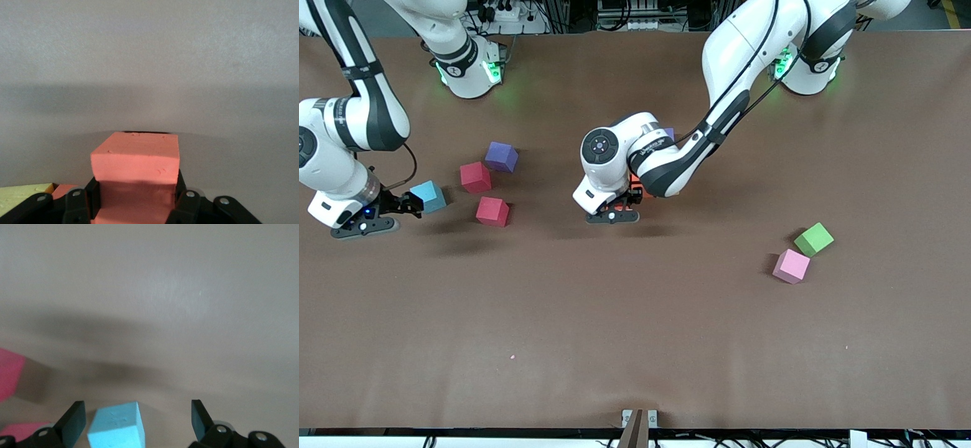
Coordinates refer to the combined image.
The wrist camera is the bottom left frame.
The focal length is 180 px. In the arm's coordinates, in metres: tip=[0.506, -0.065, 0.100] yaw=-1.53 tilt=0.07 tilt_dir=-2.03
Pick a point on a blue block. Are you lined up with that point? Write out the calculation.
Blue block: pixel (116, 426)
Going straight down, the gripper lands at: (138, 366)
Offset right in the image ~ -0.028 m
Offset up in the image ~ -0.059 m
Image right, in the arm's axes = (cos(yaw), sin(yaw)) = (cos(-1.53), sin(-1.53)) = (0.041, -0.999)
Image up, in the arm's axes = (-sin(yaw), cos(yaw)) = (0.999, 0.041)
Move = offset right * image right + offset up * image up = -0.028 * (0.041, -0.999) + (-0.059) * (0.999, 0.041) = (-0.060, 0.026) m
Target = tip + move = (0.506, -0.065) + (-0.060, 0.026) = (0.446, -0.039) m
Distance to move = sqrt((-0.060)**2 + 0.026**2) = 0.065 m
Lined up (within 0.02 m)? 0.065 >= 0.02, so no
